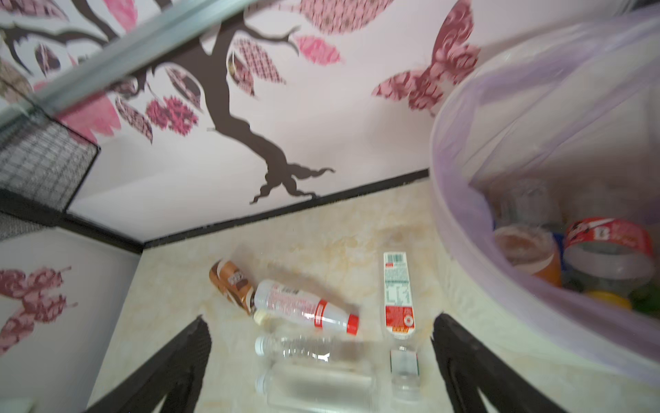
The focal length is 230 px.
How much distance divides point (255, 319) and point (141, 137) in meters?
0.407

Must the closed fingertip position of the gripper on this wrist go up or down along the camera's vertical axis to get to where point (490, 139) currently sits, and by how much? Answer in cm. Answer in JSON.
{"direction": "up", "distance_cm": 11.7}

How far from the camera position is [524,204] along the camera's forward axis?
0.318 metres

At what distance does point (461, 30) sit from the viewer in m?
0.342

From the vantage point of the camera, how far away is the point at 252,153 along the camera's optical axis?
0.508 meters

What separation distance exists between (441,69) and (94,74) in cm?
51.9

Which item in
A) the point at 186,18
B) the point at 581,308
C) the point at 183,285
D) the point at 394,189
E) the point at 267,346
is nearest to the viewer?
the point at 581,308

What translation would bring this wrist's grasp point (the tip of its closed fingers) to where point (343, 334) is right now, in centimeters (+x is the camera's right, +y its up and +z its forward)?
(4.4, -18.7, 33.0)

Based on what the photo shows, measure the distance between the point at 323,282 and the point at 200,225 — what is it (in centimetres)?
45.3

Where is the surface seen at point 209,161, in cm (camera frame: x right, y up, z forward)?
(-24.8, 7.2, 51.8)

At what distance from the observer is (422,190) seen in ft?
1.657

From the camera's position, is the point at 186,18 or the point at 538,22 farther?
the point at 538,22

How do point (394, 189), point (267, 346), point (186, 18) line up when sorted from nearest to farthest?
point (186, 18), point (267, 346), point (394, 189)

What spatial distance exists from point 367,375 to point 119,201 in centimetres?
69.6

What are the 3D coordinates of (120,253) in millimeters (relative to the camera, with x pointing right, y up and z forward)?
(-632, -169, 731)

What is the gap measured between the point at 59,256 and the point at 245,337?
1.824 ft

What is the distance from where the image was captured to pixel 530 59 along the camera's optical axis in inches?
8.73

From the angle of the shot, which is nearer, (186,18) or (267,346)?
(186,18)

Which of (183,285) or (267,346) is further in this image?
(183,285)

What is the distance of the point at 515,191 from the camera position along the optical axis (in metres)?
0.333

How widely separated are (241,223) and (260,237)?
9.7cm

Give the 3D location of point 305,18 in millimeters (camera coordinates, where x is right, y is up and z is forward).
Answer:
(-20, 227, 316)

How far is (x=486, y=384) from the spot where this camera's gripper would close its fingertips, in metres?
0.056

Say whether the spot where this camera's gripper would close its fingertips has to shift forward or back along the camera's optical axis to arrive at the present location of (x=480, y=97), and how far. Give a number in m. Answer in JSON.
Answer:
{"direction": "forward", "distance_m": 0.144}

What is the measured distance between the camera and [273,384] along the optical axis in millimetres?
425

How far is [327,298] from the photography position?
466mm

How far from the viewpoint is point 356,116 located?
0.449 metres
